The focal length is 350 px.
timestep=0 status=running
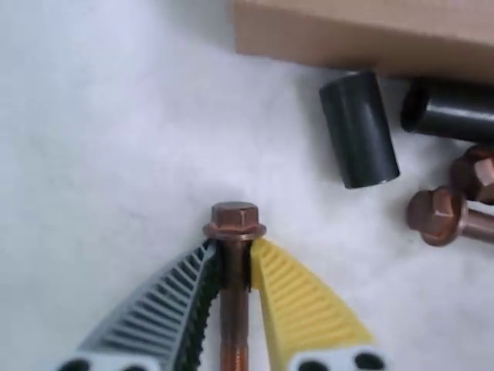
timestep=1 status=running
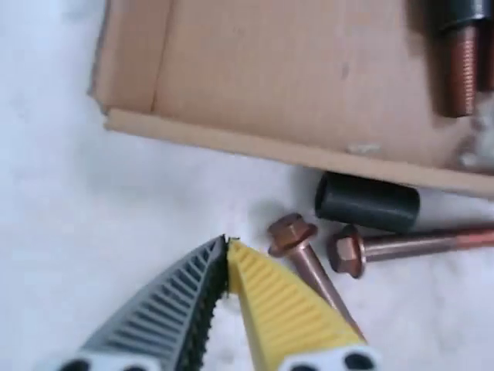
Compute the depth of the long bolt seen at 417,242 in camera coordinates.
about 210 mm

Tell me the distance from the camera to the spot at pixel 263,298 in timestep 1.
about 103 mm

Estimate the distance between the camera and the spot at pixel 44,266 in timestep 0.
about 152 mm

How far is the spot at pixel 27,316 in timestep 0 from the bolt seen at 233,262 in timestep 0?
about 101 mm

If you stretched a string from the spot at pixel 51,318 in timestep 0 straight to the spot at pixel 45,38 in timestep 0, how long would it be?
about 119 mm

